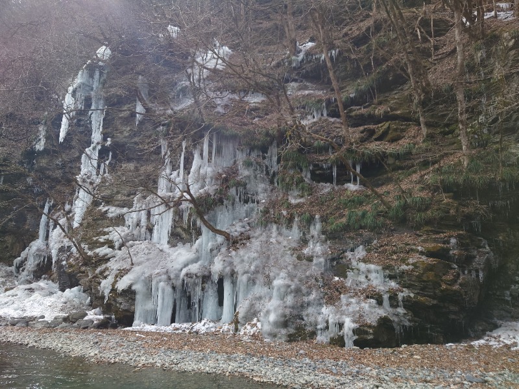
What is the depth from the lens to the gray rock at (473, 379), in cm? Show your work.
Edges: (464, 377), (485, 380)
True size across the line of sight: about 30.7 cm
Apparent size = sqrt((485 - 464)^2 + (380 - 377)^2) = 21 px
Focal length: about 330 px
Distance from the camera = focal length * true size / apparent size = 330 * 30.7 / 21 = 482.4 cm
